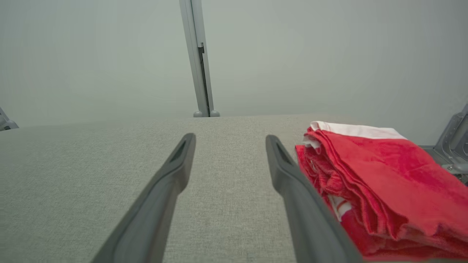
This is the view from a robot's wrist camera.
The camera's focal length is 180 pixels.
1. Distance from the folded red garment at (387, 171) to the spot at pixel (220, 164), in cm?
Around 20.8 centimeters
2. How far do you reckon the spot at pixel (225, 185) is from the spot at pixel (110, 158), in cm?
Around 21.6 centimeters
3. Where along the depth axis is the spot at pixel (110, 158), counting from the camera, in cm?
Around 31.1 centimeters
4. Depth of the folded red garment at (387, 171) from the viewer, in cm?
Around 18.7 centimeters
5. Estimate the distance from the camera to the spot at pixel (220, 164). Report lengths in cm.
Around 28.0 centimeters
